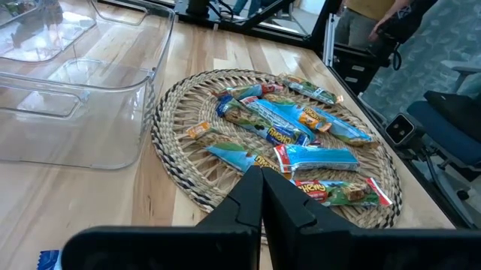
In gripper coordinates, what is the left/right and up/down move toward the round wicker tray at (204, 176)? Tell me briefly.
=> Shift 5.0 cm left and 6.9 cm down.
